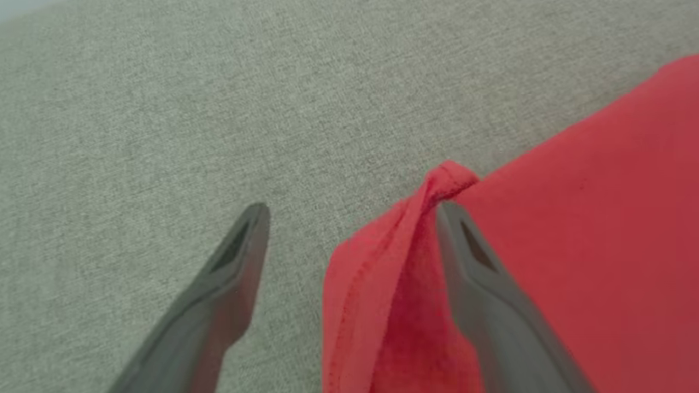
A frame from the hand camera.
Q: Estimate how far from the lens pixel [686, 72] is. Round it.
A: 0.16 m.
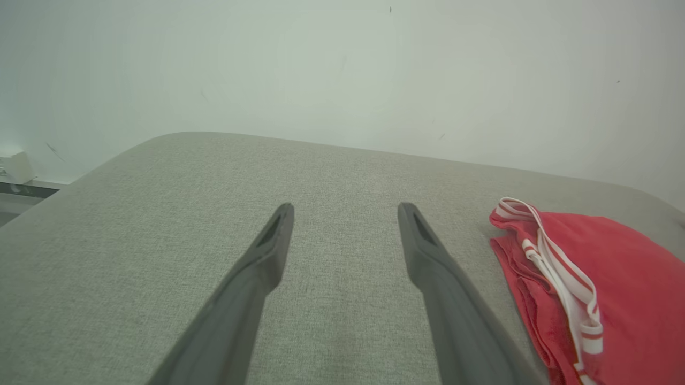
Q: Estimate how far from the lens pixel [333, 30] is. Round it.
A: 0.54 m.
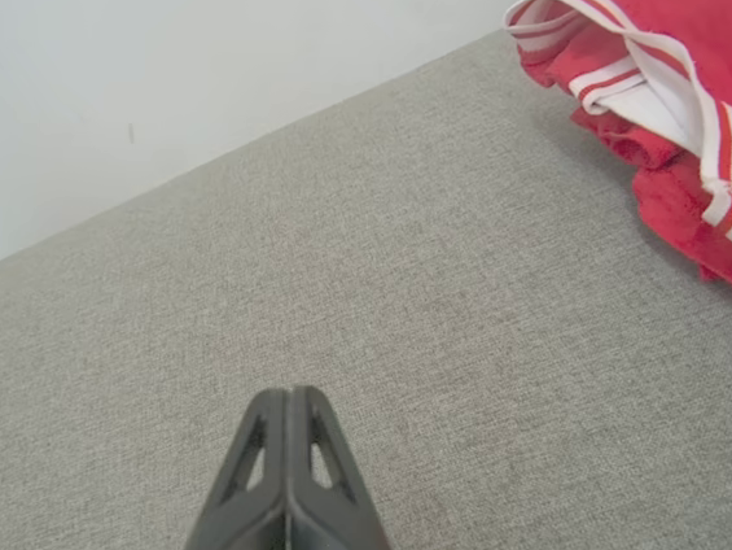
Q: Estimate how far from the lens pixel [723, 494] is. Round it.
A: 0.16 m.
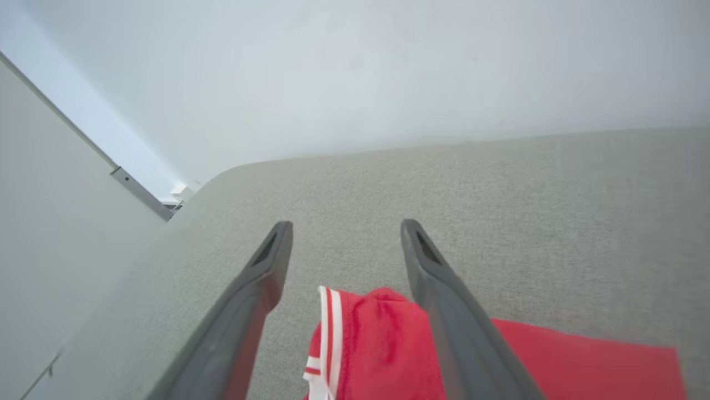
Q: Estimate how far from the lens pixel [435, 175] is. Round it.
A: 0.33 m.
